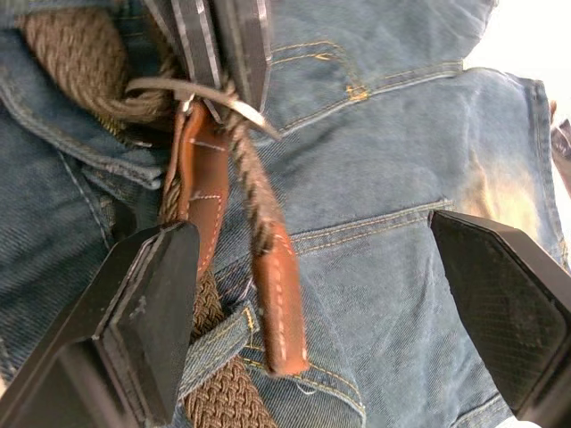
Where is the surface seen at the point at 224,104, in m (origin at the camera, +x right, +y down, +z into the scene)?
(-0.018, -0.030, 0.100)

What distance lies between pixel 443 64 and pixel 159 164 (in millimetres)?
253

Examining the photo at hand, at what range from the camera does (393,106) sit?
0.248 meters

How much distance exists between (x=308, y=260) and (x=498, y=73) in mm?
313

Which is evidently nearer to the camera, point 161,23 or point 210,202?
point 161,23

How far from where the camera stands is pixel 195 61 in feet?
0.308

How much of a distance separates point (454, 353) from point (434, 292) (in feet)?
0.171

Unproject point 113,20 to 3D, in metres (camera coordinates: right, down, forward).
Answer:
(-0.064, -0.070, 0.127)

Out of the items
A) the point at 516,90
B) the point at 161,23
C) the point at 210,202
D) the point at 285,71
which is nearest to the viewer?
the point at 161,23

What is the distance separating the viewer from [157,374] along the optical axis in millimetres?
65

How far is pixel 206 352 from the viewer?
0.395 feet

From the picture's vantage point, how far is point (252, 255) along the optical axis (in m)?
0.095

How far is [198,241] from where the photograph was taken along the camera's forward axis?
0.093 metres

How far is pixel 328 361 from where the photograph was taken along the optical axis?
0.176m

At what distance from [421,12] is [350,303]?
0.234 meters

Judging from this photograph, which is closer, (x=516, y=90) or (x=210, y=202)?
(x=210, y=202)

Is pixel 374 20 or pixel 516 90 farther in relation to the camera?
pixel 516 90

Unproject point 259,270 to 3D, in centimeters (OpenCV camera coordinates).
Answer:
(-0.7, 1.6, 9.3)

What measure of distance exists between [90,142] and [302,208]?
10.7 centimetres

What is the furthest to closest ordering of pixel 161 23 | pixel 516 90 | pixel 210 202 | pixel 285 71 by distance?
pixel 516 90 → pixel 285 71 → pixel 210 202 → pixel 161 23

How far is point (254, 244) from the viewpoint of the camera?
9.5cm

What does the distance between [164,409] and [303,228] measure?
5.18 inches

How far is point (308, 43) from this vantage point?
0.697ft
